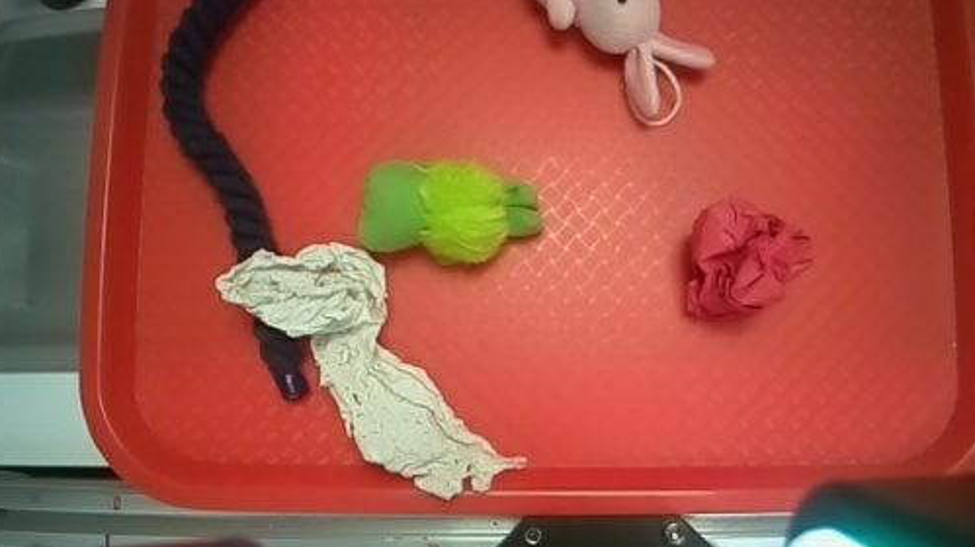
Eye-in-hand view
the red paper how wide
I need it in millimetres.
It measures about 48 mm.
